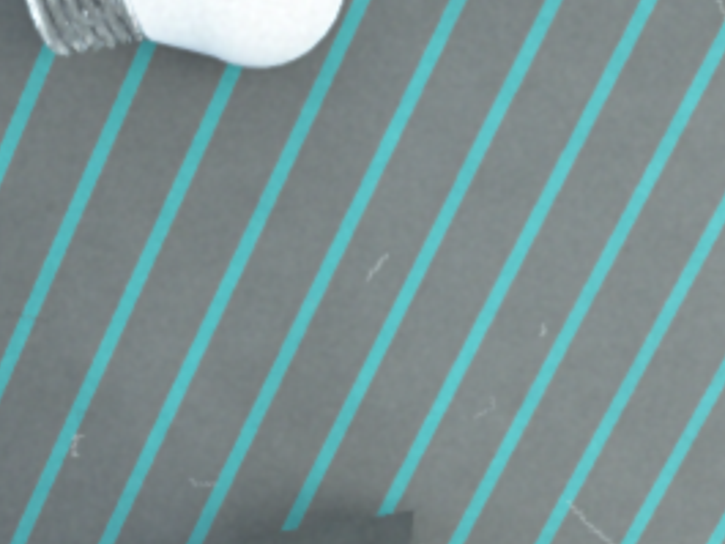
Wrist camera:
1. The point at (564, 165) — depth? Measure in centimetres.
16.1cm
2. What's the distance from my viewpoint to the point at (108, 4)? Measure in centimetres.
14.7cm
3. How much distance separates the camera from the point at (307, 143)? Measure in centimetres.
16.4cm
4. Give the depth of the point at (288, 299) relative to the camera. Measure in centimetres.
16.5cm
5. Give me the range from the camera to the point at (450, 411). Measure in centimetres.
16.4cm
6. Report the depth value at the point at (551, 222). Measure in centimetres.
16.2cm
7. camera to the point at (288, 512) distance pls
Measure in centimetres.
16.6cm
